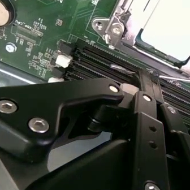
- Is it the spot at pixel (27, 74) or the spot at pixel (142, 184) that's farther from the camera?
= spot at pixel (27, 74)
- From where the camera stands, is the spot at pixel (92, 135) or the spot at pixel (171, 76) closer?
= spot at pixel (92, 135)
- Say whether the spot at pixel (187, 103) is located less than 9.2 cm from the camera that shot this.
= No
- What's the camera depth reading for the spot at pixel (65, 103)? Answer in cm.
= 8.8
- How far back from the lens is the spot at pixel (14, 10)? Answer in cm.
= 16.3
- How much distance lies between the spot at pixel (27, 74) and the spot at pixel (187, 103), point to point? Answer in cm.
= 13.5
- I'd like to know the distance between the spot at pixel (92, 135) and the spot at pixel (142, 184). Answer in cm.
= 5.2
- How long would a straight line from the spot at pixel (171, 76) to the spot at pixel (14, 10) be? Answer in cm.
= 12.3
